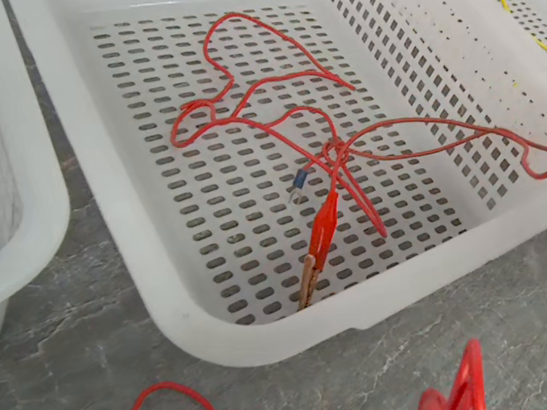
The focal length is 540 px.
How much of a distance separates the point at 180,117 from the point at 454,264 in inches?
8.81

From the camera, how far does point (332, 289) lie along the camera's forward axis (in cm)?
33.3

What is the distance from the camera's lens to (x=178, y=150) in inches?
15.02

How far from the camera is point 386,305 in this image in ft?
0.719

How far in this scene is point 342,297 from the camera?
0.219m

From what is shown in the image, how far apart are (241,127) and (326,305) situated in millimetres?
207

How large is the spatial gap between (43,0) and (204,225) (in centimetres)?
13.1

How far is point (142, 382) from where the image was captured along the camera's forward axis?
0.304 meters

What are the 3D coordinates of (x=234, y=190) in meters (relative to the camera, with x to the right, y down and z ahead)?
(-0.019, -0.009, 0.368)

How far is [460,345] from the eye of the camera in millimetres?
325

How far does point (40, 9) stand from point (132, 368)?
16.4 centimetres

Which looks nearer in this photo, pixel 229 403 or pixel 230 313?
pixel 229 403

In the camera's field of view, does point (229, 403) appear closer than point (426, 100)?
Yes

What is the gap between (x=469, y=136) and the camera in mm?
372

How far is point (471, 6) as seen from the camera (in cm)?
35.8

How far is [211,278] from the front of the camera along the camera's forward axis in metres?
0.332

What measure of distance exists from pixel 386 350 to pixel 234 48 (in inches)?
9.72

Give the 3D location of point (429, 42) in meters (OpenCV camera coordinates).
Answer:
(0.117, -0.115, 0.393)

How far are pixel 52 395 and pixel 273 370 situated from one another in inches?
3.86

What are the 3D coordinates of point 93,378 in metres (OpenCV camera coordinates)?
(-0.079, 0.077, 0.305)
